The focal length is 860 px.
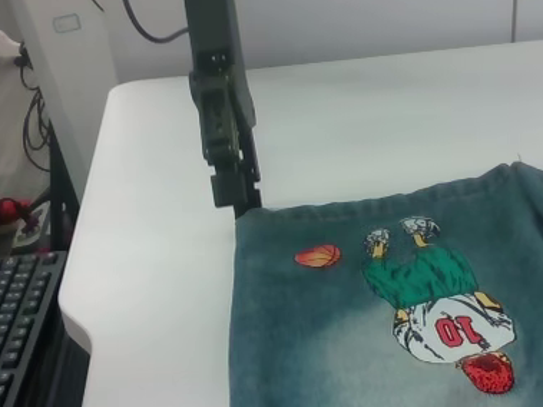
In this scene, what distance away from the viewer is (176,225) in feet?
1.91

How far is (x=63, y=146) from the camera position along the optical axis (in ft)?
6.56

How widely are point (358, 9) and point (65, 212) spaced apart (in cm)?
129.0

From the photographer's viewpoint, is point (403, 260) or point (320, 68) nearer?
point (403, 260)

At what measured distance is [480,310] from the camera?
0.46 metres

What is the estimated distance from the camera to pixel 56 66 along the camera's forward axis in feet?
6.28

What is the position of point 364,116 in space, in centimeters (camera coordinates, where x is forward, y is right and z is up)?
(71.5, 7.7, 7.1)

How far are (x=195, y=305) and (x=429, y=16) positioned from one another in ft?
1.49

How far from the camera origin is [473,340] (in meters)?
0.43

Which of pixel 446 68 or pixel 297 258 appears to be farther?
pixel 446 68

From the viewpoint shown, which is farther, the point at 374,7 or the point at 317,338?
the point at 374,7

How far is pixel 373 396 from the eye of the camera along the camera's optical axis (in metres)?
0.41

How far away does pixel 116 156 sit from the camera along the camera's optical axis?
0.70 m

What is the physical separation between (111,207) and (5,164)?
1967 millimetres

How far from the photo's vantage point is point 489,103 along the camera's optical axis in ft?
2.32

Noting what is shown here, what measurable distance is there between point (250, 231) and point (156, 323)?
3.96 inches

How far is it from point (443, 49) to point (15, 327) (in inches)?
20.40

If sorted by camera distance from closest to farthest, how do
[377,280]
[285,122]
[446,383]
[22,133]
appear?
[446,383], [377,280], [285,122], [22,133]

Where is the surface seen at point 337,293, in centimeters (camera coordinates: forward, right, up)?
(48.7, 3.7, -5.1)

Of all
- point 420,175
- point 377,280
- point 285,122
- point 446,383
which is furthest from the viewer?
point 285,122

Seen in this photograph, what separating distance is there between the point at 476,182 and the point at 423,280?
117mm

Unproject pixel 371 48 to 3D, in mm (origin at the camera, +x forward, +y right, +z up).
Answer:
(846, 97, 150)

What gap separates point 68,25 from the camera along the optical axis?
1875mm
